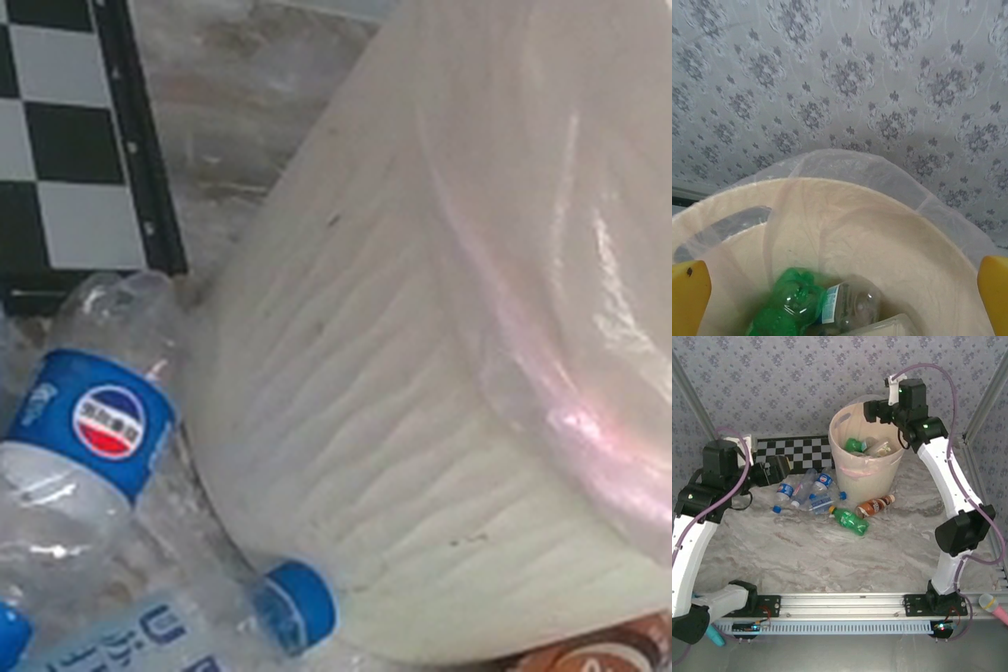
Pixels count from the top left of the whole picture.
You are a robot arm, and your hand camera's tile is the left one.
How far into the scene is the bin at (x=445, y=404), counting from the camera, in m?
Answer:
approx. 0.375 metres
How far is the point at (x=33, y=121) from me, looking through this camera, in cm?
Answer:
approx. 50.5 centimetres
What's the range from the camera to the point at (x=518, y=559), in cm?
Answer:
approx. 40.8 centimetres
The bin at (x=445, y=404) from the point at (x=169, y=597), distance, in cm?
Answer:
approx. 12.3 centimetres
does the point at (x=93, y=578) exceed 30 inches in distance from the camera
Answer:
no
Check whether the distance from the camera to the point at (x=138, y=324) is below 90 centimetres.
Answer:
yes
